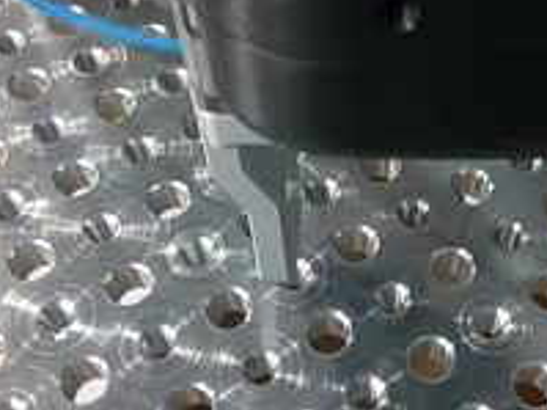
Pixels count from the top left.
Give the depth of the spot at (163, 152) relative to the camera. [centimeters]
The depth of the spot at (163, 152) is 18.3 centimeters.
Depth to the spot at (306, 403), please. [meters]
The estimated depth of the spot at (306, 403) from the camera is 0.151 meters.
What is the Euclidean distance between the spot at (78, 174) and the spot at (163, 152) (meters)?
A straight line from the spot at (78, 174) to the spot at (163, 152) would be 0.018 meters long.
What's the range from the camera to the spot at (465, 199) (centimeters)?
In camera coordinates, the spot at (465, 199) has a depth of 17.1 centimeters.
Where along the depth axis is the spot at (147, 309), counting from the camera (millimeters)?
In this image, the depth of the spot at (147, 309) is roughly 163 millimeters.
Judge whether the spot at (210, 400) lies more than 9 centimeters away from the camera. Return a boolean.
True
